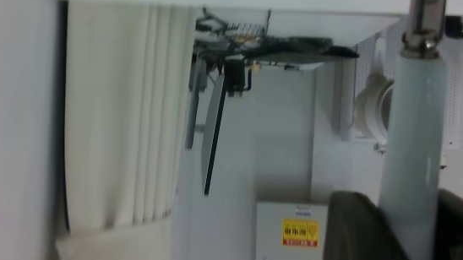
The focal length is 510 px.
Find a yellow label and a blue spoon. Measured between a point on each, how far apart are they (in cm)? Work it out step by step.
Yellow label: pixel (300, 231), depth: about 239.5 cm
Blue spoon: pixel (416, 159), depth: about 11.3 cm
Offset in the image plane: about 80.1 cm
Depth offset = 239.5 - 11.3 = 228.2 cm
Total distance = sqrt(offset in the image plane^2 + depth offset^2) = sqrt(80.1^2 + 228.2^2) = 241.8 cm
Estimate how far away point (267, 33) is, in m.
1.26
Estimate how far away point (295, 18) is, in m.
1.07
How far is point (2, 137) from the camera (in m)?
0.57
